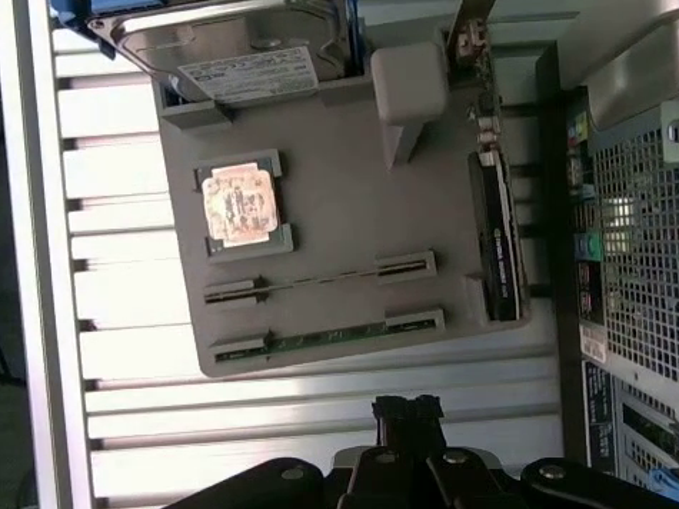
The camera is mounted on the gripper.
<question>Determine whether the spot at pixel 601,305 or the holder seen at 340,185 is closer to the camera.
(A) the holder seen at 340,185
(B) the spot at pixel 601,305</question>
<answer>B</answer>
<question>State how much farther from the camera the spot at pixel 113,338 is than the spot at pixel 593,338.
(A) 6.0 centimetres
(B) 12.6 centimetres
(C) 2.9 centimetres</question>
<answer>A</answer>
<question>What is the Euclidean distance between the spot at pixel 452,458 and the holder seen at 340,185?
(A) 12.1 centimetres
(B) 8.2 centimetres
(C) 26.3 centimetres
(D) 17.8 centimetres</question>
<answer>C</answer>
